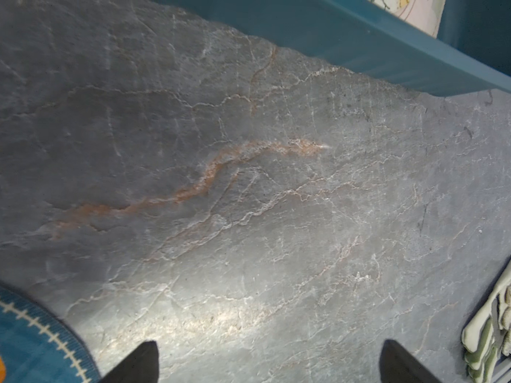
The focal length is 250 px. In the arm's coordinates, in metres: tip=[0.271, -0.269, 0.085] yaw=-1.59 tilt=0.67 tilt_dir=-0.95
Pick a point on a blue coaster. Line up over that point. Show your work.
Blue coaster: pixel (34, 342)
Spot straight below the gripper: (202, 295)
Offset right in the picture ≈ -0.079 m
Offset up in the picture ≈ -0.004 m
Picture right, in the arm's axes = (cos(yaw), sin(yaw)) = (cos(-1.59), sin(-1.59)) = (-0.019, -1.000)
Picture up, in the arm's axes = (-sin(yaw), cos(yaw)) = (1.000, -0.019)
Move = offset right × picture right + offset up × picture up = -0.079 × (-0.019, -1.000) + (-0.004) × (1.000, -0.019) = (-0.002, 0.079) m
New position = tip + move = (0.271, -0.269) + (-0.002, 0.079) = (0.269, -0.190) m
Distance to move = √((-0.002)² + 0.079²) = 0.079 m
Lined up before moving (within 0.02 m)? 0.079 ≥ 0.02, so no
